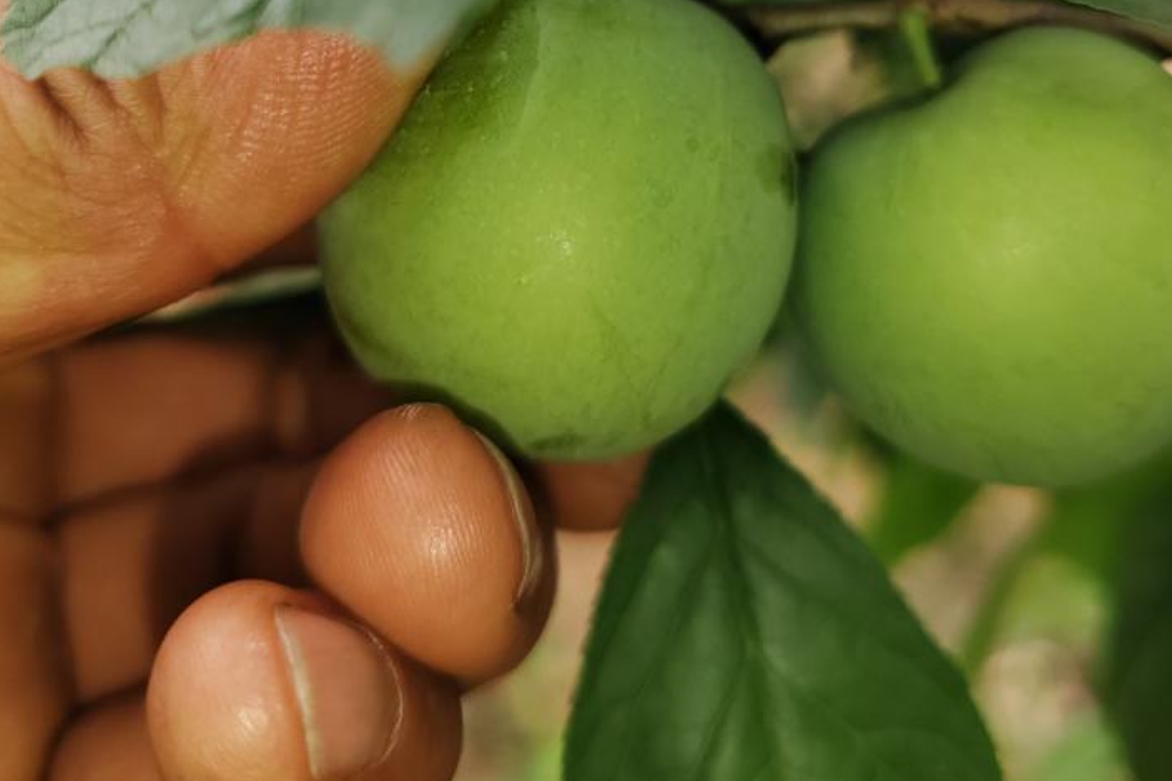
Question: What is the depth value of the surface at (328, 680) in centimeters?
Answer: approx. 14.5 cm

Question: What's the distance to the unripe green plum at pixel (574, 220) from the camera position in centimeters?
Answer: approx. 13.7 cm

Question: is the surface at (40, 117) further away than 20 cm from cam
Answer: no

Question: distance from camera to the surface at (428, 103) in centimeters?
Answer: approx. 14.2 cm

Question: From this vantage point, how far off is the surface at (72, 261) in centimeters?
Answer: approx. 14.4 cm

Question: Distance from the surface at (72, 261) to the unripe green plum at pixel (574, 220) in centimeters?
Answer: approx. 3.5 cm

